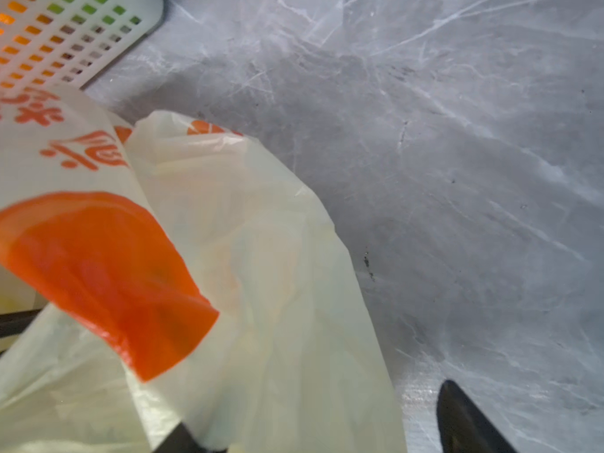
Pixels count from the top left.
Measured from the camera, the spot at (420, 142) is 171 mm away.
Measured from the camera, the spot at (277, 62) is 210 mm away.
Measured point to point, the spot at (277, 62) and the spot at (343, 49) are 47 mm apart.
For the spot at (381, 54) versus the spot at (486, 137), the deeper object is the spot at (381, 54).
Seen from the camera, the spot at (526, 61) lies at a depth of 153 mm.
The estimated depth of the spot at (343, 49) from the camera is 192 mm.
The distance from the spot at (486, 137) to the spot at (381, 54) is 81 mm.
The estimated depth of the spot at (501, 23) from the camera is 158 mm.
